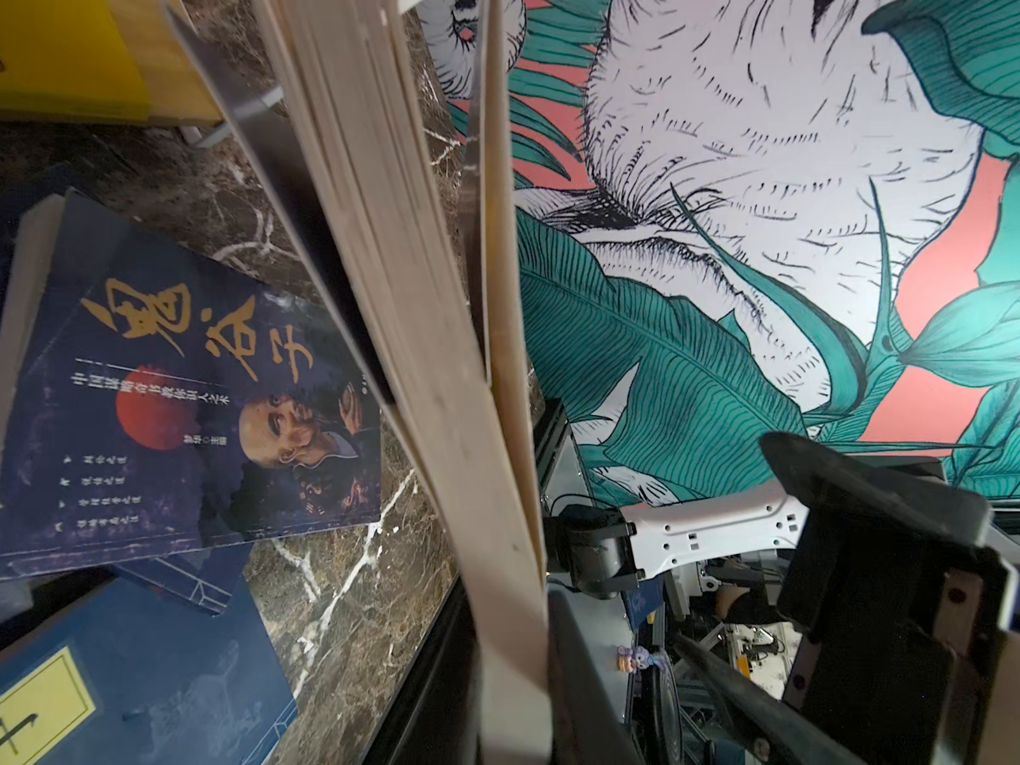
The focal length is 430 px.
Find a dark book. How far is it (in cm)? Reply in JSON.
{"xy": [182, 428], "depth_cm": 21.9}
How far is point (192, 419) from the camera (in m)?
0.225
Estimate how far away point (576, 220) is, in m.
0.686
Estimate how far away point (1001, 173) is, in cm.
50.1
